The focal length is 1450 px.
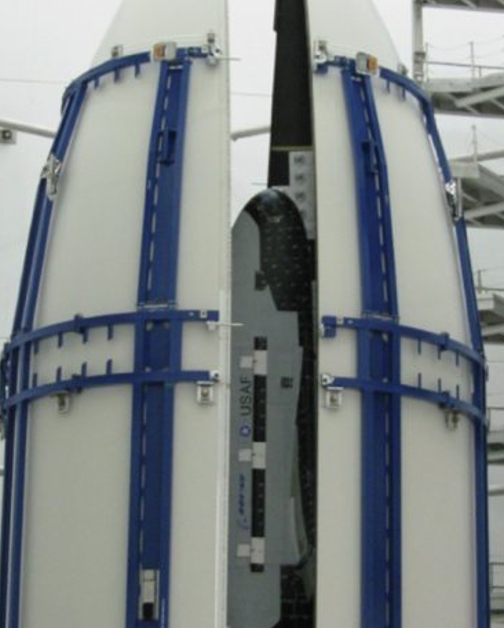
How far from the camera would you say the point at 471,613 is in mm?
13475

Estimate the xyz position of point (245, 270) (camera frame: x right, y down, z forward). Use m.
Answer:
(-0.06, -0.44, 14.66)

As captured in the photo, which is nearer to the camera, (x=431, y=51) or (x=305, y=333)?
(x=305, y=333)

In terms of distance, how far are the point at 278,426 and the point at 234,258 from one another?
6.10ft

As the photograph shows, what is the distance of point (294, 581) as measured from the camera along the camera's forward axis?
13.7 metres

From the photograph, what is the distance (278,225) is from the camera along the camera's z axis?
14899 mm

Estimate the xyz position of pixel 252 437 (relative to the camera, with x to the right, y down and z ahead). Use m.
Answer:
(0.01, 1.19, 13.97)

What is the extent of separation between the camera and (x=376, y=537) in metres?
12.8

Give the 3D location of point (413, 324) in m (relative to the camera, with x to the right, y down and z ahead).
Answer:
(1.54, 0.10, 13.81)

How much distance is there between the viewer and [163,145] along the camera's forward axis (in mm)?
13876

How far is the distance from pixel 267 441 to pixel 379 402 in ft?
4.34

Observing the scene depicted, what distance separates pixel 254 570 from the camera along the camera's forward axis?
1366 cm

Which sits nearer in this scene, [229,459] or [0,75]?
[229,459]

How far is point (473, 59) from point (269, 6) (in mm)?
3753

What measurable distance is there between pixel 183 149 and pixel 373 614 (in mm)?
4714

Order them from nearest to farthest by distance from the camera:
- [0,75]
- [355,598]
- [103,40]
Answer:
[355,598]
[103,40]
[0,75]

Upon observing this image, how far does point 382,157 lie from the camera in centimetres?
1410

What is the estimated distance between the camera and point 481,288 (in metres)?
24.6

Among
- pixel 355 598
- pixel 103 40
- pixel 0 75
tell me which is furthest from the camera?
pixel 0 75

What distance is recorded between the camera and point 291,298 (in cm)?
1454

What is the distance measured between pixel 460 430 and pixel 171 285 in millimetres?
3127

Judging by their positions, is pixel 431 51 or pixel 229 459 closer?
pixel 229 459

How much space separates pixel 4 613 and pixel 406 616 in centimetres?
384
